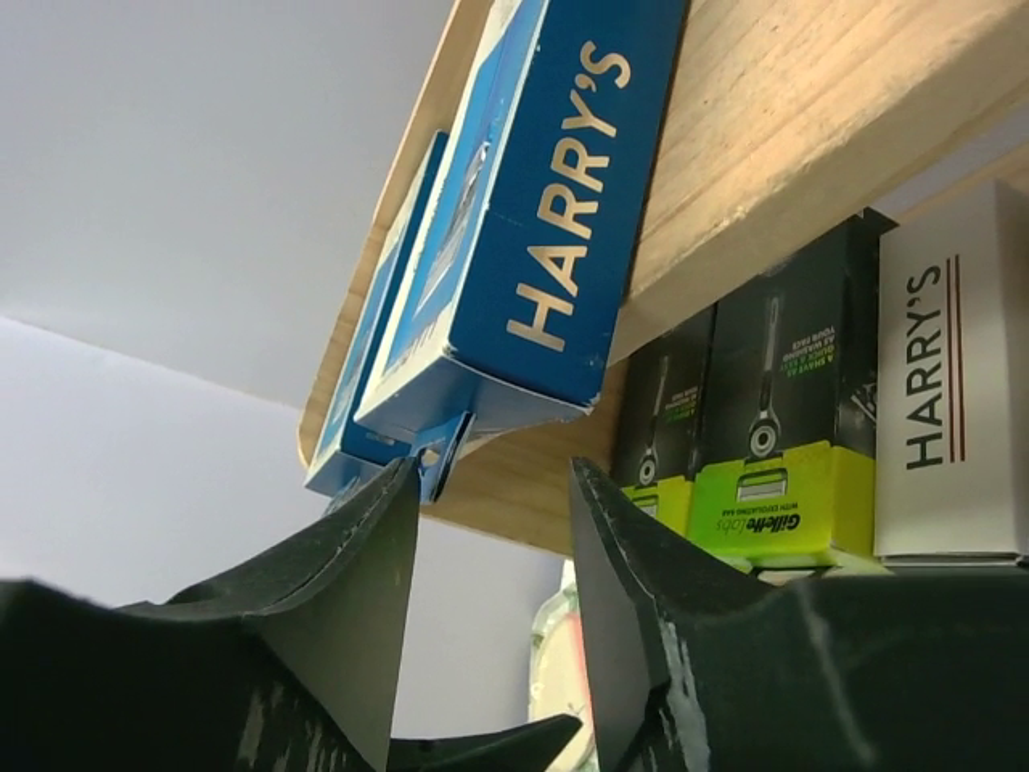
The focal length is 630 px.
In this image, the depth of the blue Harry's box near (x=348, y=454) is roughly 10.9 inches.
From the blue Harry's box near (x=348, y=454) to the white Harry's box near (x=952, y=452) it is 9.7 inches.
